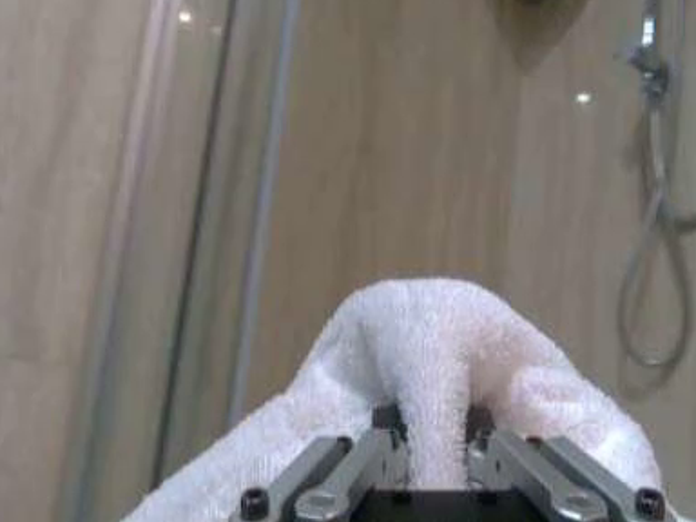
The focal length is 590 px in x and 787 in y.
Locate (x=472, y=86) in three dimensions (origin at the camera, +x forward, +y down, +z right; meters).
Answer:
(1.015, -0.233, 0.223)

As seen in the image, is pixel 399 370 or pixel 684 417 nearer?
pixel 399 370

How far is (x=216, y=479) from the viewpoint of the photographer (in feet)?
0.667

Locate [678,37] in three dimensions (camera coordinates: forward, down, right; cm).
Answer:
(80.8, -24.7, 48.7)

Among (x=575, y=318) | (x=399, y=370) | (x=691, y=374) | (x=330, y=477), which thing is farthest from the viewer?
(x=575, y=318)

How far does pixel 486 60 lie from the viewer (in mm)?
1034

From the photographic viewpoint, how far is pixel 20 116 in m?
0.776

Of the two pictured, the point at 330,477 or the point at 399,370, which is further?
the point at 399,370

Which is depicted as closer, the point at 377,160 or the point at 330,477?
the point at 330,477

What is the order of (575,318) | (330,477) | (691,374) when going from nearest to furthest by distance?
1. (330,477)
2. (691,374)
3. (575,318)

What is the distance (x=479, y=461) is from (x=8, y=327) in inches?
29.16

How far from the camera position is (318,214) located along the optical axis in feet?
2.860

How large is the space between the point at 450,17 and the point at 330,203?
0.346m

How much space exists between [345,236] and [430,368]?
0.697 metres

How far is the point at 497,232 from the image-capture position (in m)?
1.039

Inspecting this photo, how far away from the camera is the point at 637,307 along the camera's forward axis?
82.5 cm

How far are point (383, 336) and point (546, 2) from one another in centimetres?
98.3

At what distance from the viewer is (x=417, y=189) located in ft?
3.153

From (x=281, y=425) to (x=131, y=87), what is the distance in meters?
0.720

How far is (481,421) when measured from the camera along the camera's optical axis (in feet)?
0.674

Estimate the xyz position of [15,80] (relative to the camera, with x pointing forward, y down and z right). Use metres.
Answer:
(0.777, -0.173, -0.418)

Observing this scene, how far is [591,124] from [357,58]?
1.299ft

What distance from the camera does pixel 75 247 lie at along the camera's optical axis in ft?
2.603
